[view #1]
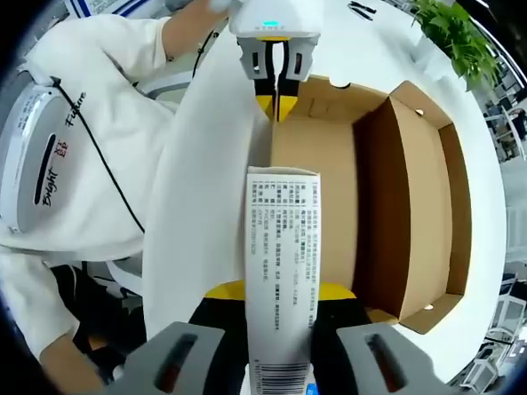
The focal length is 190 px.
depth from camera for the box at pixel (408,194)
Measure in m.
0.160 meters.
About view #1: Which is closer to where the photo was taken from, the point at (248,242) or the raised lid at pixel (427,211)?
The point at (248,242).
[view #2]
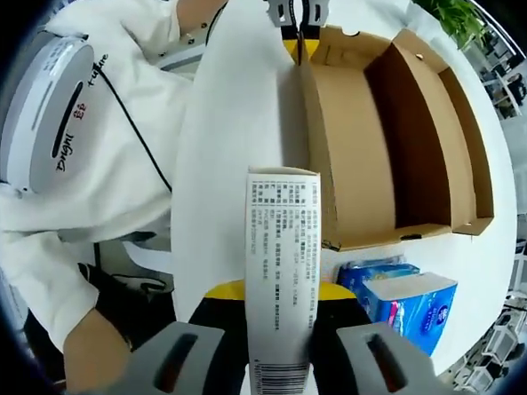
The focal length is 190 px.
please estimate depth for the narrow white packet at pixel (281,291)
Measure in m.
0.063 meters.
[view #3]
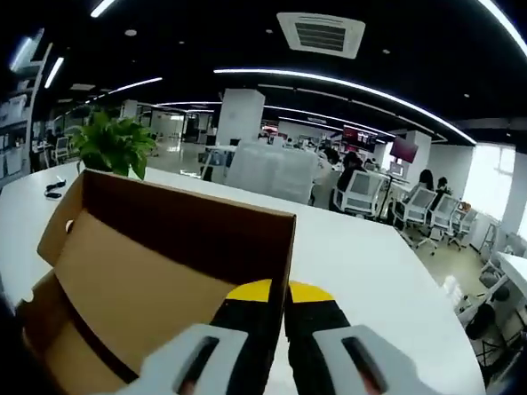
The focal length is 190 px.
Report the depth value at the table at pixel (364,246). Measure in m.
0.561 meters.
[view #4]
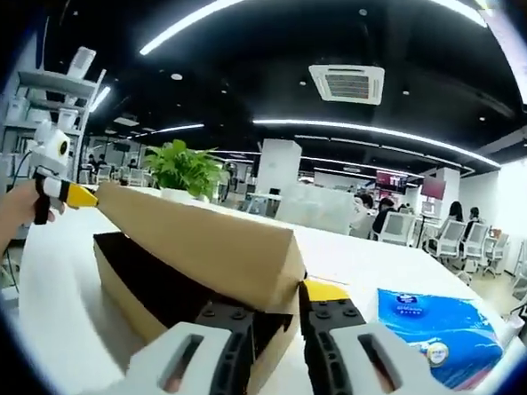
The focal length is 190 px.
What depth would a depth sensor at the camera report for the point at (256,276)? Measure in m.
0.073 meters.
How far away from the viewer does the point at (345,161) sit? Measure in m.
4.614 meters.
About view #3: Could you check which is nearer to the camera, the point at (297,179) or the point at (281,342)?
The point at (281,342).
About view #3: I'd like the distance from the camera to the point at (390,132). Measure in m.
4.214 meters.
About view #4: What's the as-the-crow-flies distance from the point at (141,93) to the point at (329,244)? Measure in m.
4.500 meters.
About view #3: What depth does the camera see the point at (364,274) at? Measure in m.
0.416 meters.
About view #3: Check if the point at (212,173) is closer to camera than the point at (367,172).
Nope.
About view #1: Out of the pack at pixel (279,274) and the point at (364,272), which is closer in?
The pack at pixel (279,274).
